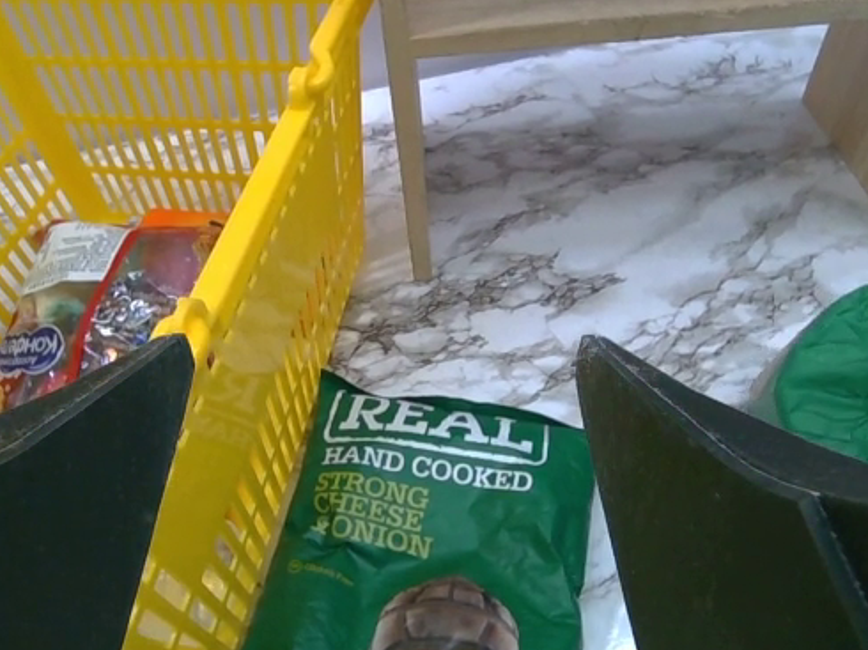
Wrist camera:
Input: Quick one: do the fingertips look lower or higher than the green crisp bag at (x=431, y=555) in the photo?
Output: higher
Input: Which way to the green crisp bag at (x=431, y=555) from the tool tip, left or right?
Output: right
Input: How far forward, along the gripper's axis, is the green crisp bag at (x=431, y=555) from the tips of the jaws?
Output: 1.6 in
